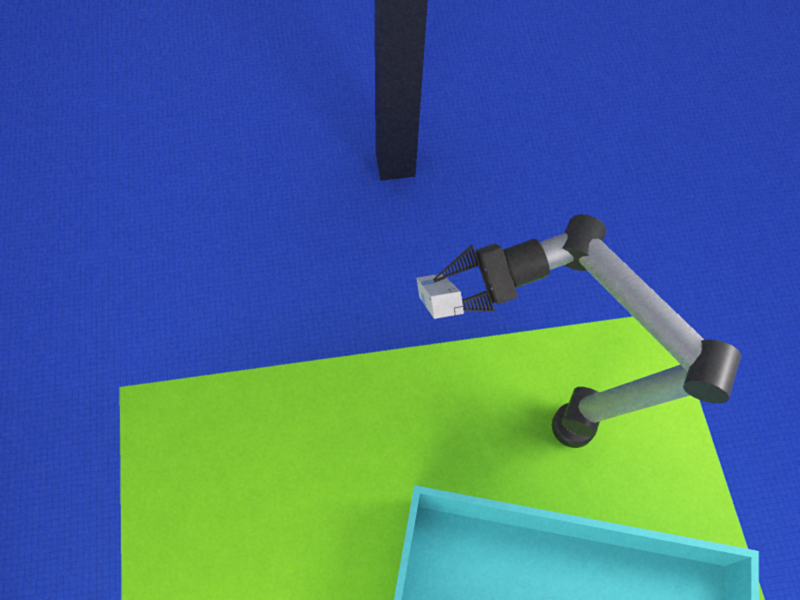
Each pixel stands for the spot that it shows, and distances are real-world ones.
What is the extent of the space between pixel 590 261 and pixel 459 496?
46.7 centimetres

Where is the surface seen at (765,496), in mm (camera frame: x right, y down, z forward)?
(1009, 543, 2243)

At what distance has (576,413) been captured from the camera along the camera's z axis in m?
1.482

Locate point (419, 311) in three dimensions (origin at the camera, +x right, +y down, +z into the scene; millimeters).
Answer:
(59, 35, 2461)

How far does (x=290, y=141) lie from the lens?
8.924 feet

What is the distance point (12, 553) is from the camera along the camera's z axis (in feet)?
7.002

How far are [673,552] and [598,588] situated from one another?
15.1cm

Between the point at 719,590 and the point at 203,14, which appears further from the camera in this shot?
the point at 203,14

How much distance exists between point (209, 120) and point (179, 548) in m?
1.666

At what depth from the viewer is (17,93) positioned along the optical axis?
2780 millimetres

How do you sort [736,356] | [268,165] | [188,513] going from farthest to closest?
[268,165] > [188,513] > [736,356]

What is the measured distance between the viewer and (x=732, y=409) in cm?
235.0

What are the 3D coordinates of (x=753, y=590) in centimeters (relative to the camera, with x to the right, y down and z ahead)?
(59.4, 48.8, 136.6)

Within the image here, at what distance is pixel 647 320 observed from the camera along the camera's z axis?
4.067 feet

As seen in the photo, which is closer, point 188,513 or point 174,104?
point 188,513

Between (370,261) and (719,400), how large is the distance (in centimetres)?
148.8

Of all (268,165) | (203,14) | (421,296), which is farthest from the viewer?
(203,14)

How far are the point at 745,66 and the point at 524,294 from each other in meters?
1.251

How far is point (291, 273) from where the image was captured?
2507mm

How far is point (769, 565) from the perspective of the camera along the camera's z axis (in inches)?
85.21

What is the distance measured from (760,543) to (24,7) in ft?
9.828

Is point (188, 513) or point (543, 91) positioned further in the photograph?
point (543, 91)

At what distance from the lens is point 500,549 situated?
1.498 meters
